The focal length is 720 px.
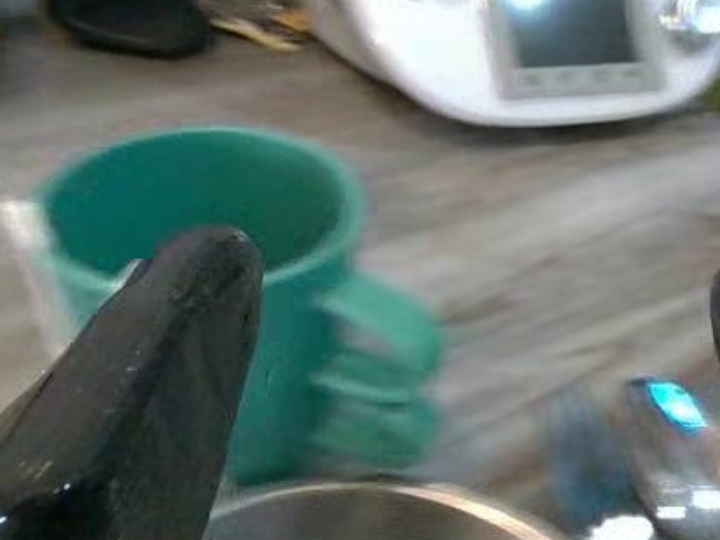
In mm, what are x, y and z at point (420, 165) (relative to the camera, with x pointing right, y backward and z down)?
(34, -400, -60)

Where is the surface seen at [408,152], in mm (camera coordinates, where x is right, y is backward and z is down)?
(28, -411, -68)

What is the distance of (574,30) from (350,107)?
14.9 cm

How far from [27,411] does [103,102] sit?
415 mm

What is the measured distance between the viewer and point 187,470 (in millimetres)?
78

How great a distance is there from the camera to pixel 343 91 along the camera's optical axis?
1.564ft

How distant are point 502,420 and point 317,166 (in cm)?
11.4

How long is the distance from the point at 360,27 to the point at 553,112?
123mm

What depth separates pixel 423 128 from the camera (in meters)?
0.438

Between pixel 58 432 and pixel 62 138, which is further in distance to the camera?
pixel 62 138

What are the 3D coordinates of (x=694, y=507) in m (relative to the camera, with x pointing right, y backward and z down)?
(0.100, -0.206, 0.071)

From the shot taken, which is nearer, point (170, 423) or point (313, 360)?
point (170, 423)

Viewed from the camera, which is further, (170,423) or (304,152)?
(304,152)

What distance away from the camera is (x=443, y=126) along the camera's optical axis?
17.38 inches

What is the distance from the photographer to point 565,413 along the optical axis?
25.5 centimetres

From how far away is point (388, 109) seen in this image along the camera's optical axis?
458 mm

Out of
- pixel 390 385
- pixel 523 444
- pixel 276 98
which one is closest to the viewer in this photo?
pixel 390 385

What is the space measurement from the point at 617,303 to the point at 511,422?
92mm

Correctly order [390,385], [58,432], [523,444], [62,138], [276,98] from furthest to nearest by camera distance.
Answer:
[276,98] > [62,138] > [523,444] > [390,385] > [58,432]

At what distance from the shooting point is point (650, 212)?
1.224ft

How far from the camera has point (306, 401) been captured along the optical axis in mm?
187

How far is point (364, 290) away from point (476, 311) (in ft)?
0.434

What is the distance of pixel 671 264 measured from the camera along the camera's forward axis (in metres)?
0.334
